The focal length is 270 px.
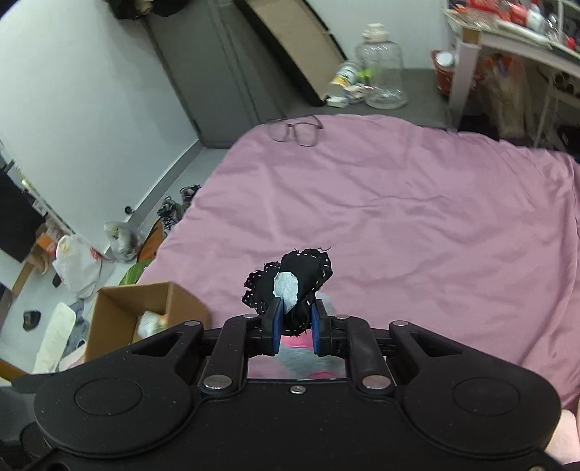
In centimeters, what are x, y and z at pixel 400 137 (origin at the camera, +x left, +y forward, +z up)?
(-19.2, 46.0, 19.1)

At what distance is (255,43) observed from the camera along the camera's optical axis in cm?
57.2

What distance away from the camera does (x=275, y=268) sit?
15.1cm

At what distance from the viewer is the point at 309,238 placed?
15.35 inches

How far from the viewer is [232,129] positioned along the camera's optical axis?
1.406 m

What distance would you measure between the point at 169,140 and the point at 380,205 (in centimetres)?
140.7

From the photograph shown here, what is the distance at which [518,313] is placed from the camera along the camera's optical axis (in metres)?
0.233

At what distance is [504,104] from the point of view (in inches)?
21.85

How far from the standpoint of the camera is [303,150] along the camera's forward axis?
51.2 cm

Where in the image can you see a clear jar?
[380,76]

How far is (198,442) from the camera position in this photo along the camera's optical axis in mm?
37

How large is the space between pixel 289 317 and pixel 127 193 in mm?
1431

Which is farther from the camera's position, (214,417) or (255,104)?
(255,104)

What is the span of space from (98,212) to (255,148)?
1057 millimetres

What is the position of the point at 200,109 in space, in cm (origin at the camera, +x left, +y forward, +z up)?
(56.6, 136.9, 74.4)

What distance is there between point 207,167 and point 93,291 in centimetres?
94.3

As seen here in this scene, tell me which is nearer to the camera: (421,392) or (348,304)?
(421,392)

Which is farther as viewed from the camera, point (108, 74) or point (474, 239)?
point (108, 74)
